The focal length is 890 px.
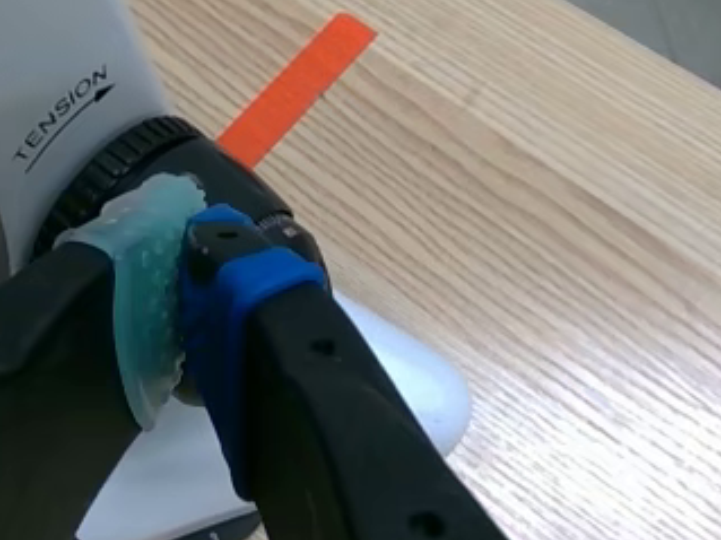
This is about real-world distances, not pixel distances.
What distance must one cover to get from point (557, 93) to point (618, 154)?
3.6cm

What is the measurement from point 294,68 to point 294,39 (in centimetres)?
1.5

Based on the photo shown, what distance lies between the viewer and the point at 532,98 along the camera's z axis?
0.380 metres

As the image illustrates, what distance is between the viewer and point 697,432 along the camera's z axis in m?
0.330

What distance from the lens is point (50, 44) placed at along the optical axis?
0.485 feet

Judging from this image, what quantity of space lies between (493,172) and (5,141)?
24.3 cm

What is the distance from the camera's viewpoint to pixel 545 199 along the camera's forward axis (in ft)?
1.185

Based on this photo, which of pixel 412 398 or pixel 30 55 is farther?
pixel 412 398

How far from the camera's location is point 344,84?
1.232 feet

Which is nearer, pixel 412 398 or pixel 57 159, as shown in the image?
pixel 57 159

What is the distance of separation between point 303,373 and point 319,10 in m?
0.327

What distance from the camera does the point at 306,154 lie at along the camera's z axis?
36.2cm

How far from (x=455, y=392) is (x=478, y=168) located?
4.84 inches

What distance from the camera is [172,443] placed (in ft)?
0.833

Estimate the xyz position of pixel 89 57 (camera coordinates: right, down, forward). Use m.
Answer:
(-0.050, -0.039, 0.158)

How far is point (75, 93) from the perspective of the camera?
0.161 metres

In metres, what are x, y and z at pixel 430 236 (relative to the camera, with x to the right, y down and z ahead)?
(0.027, -0.014, 0.353)

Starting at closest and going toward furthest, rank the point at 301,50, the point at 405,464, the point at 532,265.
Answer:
1. the point at 405,464
2. the point at 532,265
3. the point at 301,50

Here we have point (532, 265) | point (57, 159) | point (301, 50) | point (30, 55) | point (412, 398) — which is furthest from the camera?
point (301, 50)

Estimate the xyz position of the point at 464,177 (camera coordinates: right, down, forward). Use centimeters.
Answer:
(4.1, -3.8, 36.3)

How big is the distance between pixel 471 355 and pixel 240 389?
0.236m

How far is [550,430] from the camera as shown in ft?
1.071
